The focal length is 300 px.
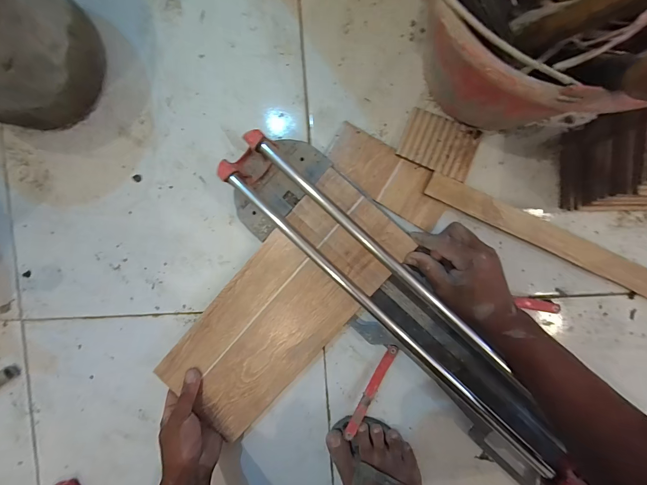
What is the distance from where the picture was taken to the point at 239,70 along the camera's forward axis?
448 millimetres

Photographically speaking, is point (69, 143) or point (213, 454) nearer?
point (213, 454)

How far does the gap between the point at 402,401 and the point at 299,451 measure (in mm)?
178

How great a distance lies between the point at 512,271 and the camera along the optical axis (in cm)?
42.6

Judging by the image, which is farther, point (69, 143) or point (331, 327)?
point (69, 143)

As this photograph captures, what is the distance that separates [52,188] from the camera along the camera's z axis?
1.602 feet

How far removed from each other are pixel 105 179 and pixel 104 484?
1.643 ft

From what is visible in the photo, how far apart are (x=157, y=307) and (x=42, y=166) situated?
0.293 metres

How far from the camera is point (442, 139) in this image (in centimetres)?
41.3

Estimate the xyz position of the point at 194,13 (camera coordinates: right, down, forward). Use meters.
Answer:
(-0.191, -0.339, 0.451)

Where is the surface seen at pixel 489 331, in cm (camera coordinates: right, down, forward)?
(19.3, 10.3, 35.3)

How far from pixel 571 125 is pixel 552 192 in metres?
0.090

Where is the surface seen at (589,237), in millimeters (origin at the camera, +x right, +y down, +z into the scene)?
(365, -7, 417)

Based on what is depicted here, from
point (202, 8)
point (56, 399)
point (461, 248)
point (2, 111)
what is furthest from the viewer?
point (56, 399)

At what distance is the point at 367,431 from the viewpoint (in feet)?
1.418

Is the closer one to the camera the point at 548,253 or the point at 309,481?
the point at 548,253

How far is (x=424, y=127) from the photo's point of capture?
0.417 m

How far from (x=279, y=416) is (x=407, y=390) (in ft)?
0.650

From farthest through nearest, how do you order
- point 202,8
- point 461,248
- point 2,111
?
point 202,8
point 2,111
point 461,248

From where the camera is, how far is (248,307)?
430 millimetres

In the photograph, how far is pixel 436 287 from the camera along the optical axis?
381 millimetres

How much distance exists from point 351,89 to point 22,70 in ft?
1.300

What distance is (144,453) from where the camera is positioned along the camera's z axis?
0.495m
